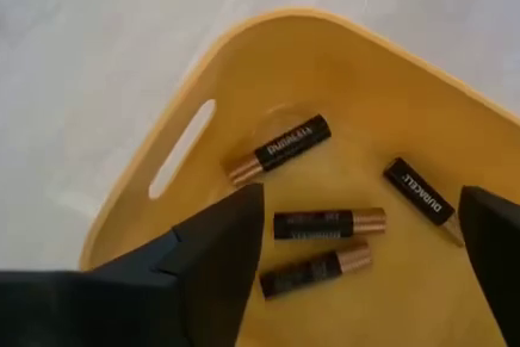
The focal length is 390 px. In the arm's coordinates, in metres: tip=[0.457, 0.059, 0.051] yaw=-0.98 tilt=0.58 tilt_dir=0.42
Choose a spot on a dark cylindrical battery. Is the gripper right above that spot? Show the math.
Dark cylindrical battery: at (329, 223)
Going straight down, the gripper lands at: (330, 209)
Offset right in the picture ~ 0.000 m
Offset up in the picture ~ -0.006 m
Picture right, in the arm's axes = (cos(yaw), sin(yaw)) = (cos(-0.98), sin(-0.98)) = (0.557, -0.830)
Picture up, in the arm's axes = (-sin(yaw), cos(yaw)) = (0.830, 0.557)
Move = offset right * picture right + offset up * picture up = 0.000 * (0.557, -0.830) + (-0.006) * (0.830, 0.557) = (-0.005, -0.003) m
Target = tip + move = (0.457, 0.059) + (-0.005, -0.003) = (0.452, 0.056) m
Distance to move = sqrt((-0.005)**2 + (-0.003)**2) = 0.006 m
Lined up (within 0.02 m)? 0.006 < 0.02, so yes
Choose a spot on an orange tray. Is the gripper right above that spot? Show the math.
Orange tray: at (297, 64)
Going straight down, the gripper lands at: (330, 209)
Offset right in the picture ~ -0.014 m
Offset up in the picture ~ 0.046 m
Picture right, in the arm's axes = (cos(yaw), sin(yaw)) = (cos(-0.98), sin(-0.98)) = (0.557, -0.830)
Picture up, in the arm's axes = (-sin(yaw), cos(yaw)) = (0.830, 0.557)
Move = offset right * picture right + offset up * picture up = -0.014 * (0.557, -0.830) + 0.046 * (0.830, 0.557) = (0.030, 0.037) m
Target = tip + move = (0.457, 0.059) + (0.030, 0.037) = (0.487, 0.096) m
Distance to move = sqrt(0.030**2 + 0.037**2) = 0.048 m
Lined up (within 0.02 m)? 0.048 >= 0.02, so no
